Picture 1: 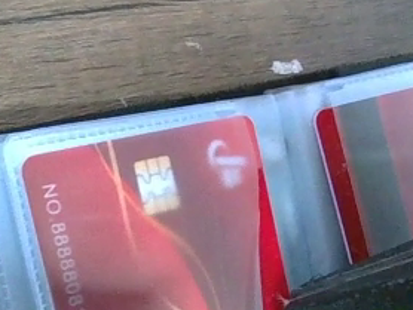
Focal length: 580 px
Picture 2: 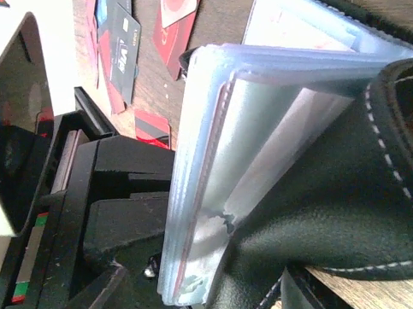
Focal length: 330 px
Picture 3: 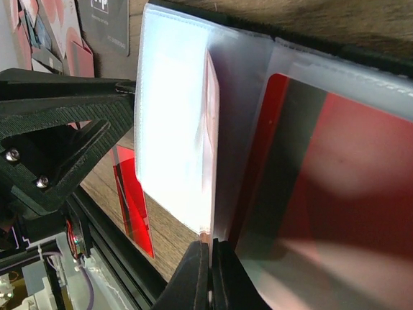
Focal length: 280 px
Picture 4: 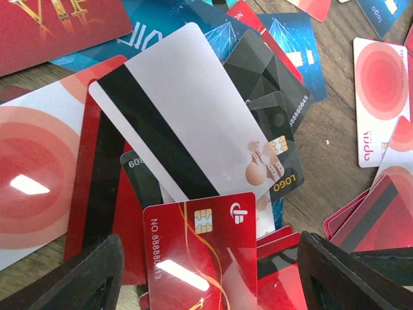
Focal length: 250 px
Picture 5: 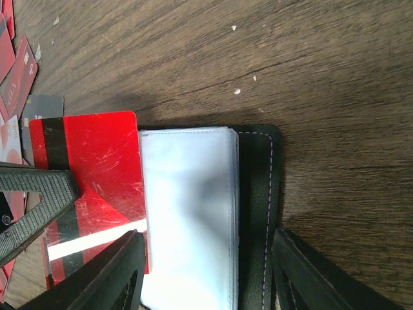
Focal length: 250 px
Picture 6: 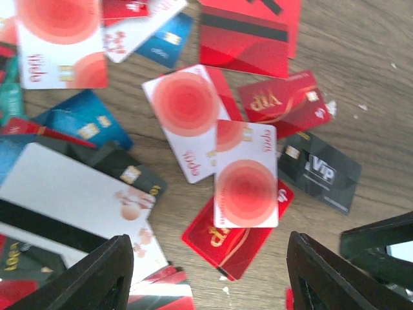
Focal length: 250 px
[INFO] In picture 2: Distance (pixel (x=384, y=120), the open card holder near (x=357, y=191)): 1.6 cm
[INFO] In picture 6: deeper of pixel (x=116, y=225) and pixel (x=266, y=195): pixel (x=266, y=195)
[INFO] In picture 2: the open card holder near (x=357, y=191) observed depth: 7.0 cm
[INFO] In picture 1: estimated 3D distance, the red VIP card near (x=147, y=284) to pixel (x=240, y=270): 2.1 cm
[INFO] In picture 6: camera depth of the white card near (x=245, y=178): 20.5 cm
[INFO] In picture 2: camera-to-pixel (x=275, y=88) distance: 7.1 cm
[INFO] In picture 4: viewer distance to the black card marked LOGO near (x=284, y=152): 13.4 cm
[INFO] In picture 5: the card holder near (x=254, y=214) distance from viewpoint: 9.9 cm
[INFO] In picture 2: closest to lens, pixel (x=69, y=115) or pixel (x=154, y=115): pixel (x=69, y=115)
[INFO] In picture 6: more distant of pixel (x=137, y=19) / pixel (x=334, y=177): pixel (x=334, y=177)
